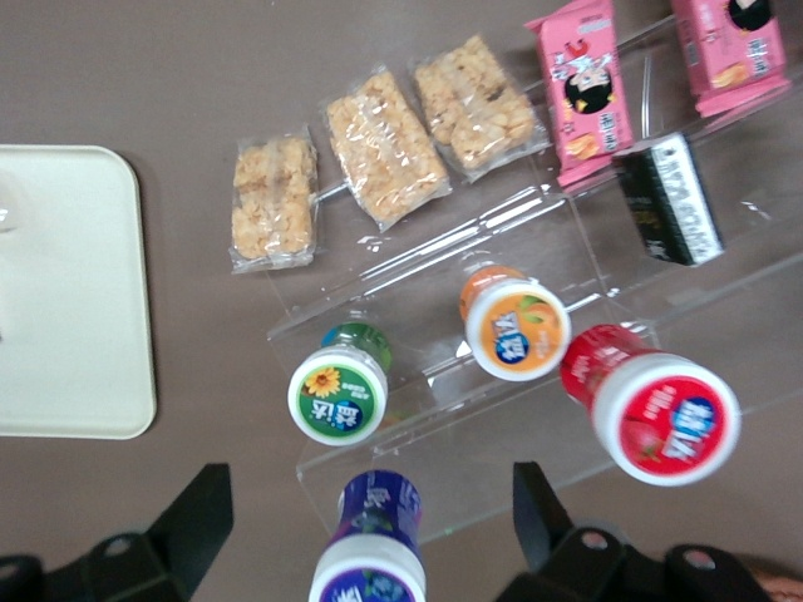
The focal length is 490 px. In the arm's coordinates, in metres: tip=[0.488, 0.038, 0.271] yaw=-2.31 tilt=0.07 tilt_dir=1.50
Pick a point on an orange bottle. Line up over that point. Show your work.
Orange bottle: pixel (515, 322)
Where the gripper would land: (414, 308)
Offset right in the image: about 0.062 m
Offset up in the image: about 0.023 m (measured in the arm's xy plane; from this camera angle, the point appears below the landing spot)
Image right, in the arm's axes = (cos(yaw), sin(yaw)) = (cos(-2.31), sin(-2.31)) = (-0.674, -0.739)
Image up, in the arm's axes = (-sin(yaw), cos(yaw)) = (0.739, -0.674)
Move = offset right * image right + offset up * image up = 0.062 * (-0.674, -0.739) + 0.023 * (0.739, -0.674) = (-0.025, -0.061) m
Goal = tip + move = (0.488, 0.038) + (-0.025, -0.061) = (0.463, -0.023) m
Length of the move = sqrt((-0.025)^2 + (-0.061)^2) = 0.066 m
Lined up before the move (within 0.02 m)? 0.066 >= 0.02, so no
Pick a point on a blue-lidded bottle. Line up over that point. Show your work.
Blue-lidded bottle: pixel (374, 546)
Where the gripper would land: (414, 308)
Offset right in the image: about -0.010 m
Offset up in the image: about -0.073 m
Image right, in the arm's axes = (cos(yaw), sin(yaw)) = (cos(-2.31), sin(-2.31)) = (-0.674, -0.739)
Image up, in the arm's axes = (-sin(yaw), cos(yaw)) = (0.739, -0.674)
Move = offset right * image right + offset up * image up = -0.010 * (-0.674, -0.739) + (-0.073) * (0.739, -0.674) = (-0.047, 0.057) m
Goal = tip + move = (0.488, 0.038) + (-0.047, 0.057) = (0.441, 0.095) m
Length of the move = sqrt((-0.047)^2 + 0.057^2) = 0.074 m
Lined up before the move (within 0.02 m)? 0.074 >= 0.02, so no
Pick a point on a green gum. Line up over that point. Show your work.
Green gum: pixel (340, 390)
Where the gripper would land: (414, 308)
Offset right in the image: about -0.033 m
Offset up in the image: about -0.014 m
Image right, in the arm's axes = (cos(yaw), sin(yaw)) = (cos(-2.31), sin(-2.31)) = (-0.674, -0.739)
Image up, in the arm's axes = (-sin(yaw), cos(yaw)) = (0.739, -0.674)
Move = offset right * image right + offset up * image up = -0.033 * (-0.674, -0.739) + (-0.014) * (0.739, -0.674) = (0.012, 0.034) m
Goal = tip + move = (0.488, 0.038) + (0.012, 0.034) = (0.500, 0.072) m
Length of the move = sqrt(0.012^2 + 0.034^2) = 0.036 m
Lined up before the move (within 0.02 m)? 0.036 >= 0.02, so no
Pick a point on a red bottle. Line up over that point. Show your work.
Red bottle: pixel (653, 406)
Where the gripper would land: (414, 308)
Offset right in the image: about 0.110 m
Offset up in the image: about 0.000 m
Image right, in the arm's axes = (cos(yaw), sin(yaw)) = (cos(-2.31), sin(-2.31)) = (-0.674, -0.739)
Image up, in the arm's axes = (-sin(yaw), cos(yaw)) = (0.739, -0.674)
Move = offset right * image right + offset up * image up = 0.110 * (-0.674, -0.739) + 0.000 * (0.739, -0.674) = (-0.074, -0.081) m
Goal = tip + move = (0.488, 0.038) + (-0.074, -0.081) = (0.414, -0.043) m
Length of the move = sqrt((-0.074)^2 + (-0.081)^2) = 0.110 m
Lined up before the move (within 0.02 m)? 0.110 >= 0.02, so no
